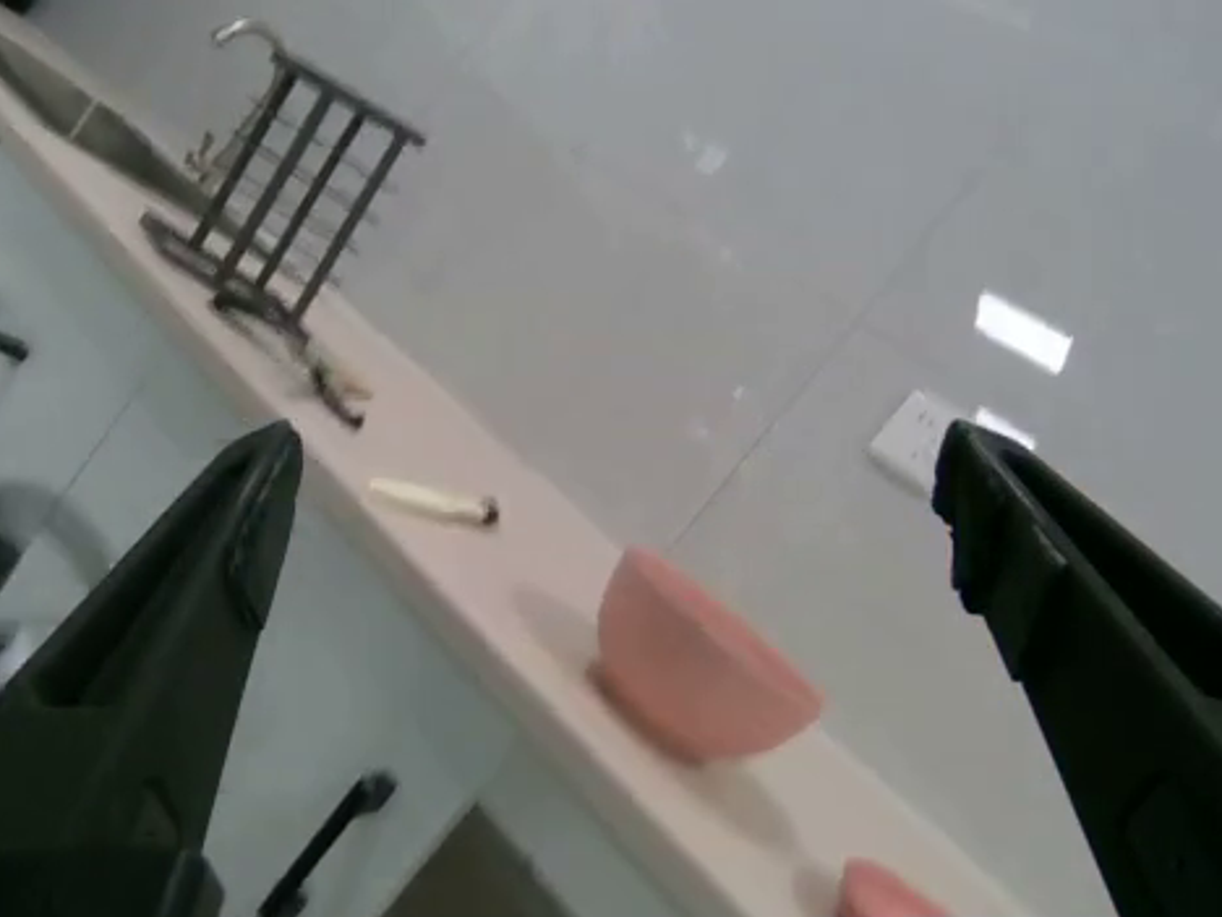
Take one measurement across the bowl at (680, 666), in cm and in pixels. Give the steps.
Actual size: about 12.4 cm
Endpoints: (603, 595), (772, 750)
Size in pixels = sqrt((772 - 603)^2 + (750 - 595)^2) = 229 px
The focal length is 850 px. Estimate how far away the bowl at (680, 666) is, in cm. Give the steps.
Distance = focal length * actual size / size in pixels = 850 * 12.4 / 229 = 46.0 cm
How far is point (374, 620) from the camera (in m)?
0.471
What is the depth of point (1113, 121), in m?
0.904
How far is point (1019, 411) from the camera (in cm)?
89.3
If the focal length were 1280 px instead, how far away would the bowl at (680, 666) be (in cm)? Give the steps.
Distance = focal length * actual size / size in pixels = 1280 * 12.4 / 229 = 69.3 cm
